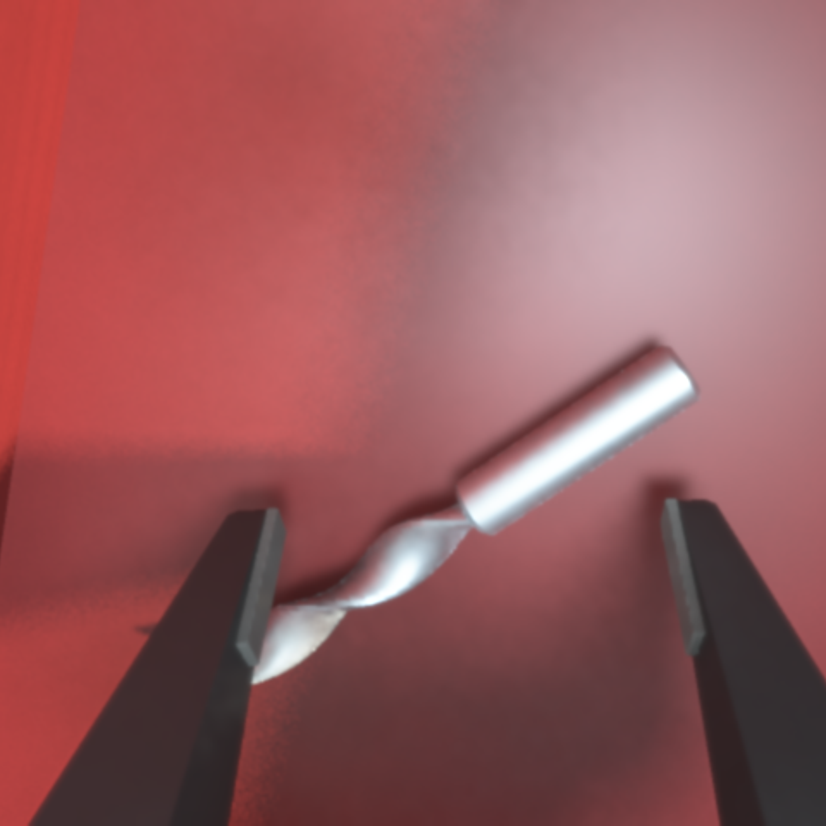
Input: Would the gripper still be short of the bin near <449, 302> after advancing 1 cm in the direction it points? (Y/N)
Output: Y
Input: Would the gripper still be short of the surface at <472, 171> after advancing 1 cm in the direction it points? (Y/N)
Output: Y
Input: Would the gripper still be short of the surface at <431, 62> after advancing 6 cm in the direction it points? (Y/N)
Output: N
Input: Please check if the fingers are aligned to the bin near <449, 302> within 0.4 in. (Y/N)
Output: N
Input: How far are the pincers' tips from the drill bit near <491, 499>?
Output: 6 mm
